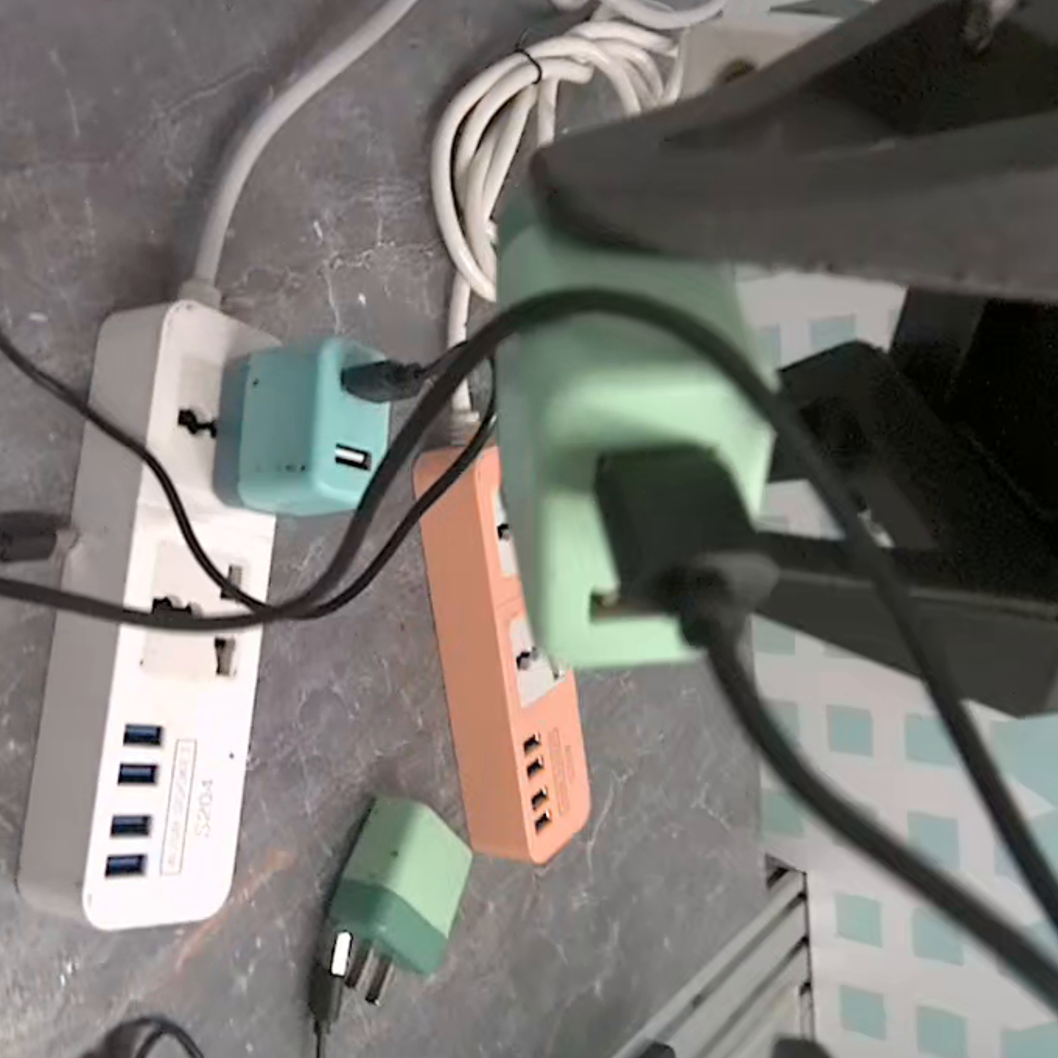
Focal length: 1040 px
Q: width of the green adapter at pixel (395, 898)?
A: 44 millimetres
Q: How far into the scene is the light green USB charger block at pixel (602, 386), counting from the camera?
A: 115 millimetres
Q: Length of the straight line joining the light green USB charger block at pixel (602, 386) and the white power strip at pixel (136, 788)?
A: 198 millimetres
